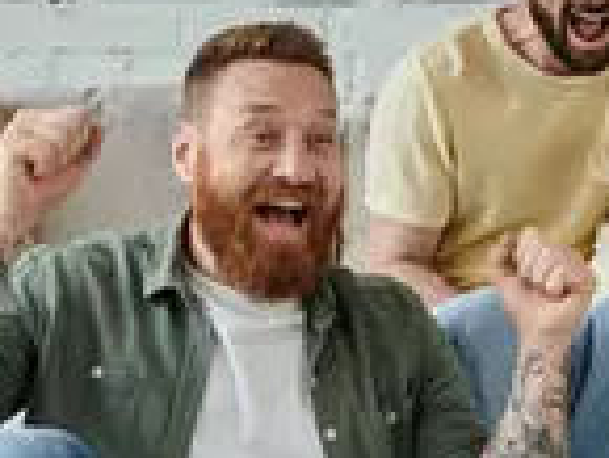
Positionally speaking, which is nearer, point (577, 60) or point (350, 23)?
point (577, 60)

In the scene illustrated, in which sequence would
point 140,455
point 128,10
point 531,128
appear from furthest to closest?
point 128,10 → point 531,128 → point 140,455

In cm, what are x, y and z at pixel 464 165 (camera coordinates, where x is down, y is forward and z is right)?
(-7, 304, 18)

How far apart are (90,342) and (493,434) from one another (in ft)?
1.13

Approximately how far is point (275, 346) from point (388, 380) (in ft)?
0.32

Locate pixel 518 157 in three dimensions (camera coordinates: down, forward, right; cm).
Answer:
(-8, 304, 24)

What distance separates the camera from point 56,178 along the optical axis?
2.08 meters

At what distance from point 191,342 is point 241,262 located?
0.08 m

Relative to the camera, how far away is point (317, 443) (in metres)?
2.21

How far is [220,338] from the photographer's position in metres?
2.25

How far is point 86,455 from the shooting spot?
6.81ft

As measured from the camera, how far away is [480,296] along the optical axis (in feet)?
8.64

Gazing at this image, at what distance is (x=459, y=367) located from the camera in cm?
235

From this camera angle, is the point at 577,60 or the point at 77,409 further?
the point at 577,60

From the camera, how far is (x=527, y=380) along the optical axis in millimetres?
2166

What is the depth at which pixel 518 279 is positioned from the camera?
2139 millimetres

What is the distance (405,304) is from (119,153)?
41.4 inches

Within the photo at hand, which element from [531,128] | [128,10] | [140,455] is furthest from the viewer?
[128,10]

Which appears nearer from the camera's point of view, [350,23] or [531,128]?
[531,128]

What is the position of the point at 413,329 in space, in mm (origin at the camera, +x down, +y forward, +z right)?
(85, 2303, 92)

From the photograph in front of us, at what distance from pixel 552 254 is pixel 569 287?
0.10ft

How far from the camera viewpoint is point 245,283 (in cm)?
223

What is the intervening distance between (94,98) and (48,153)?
51.2 inches
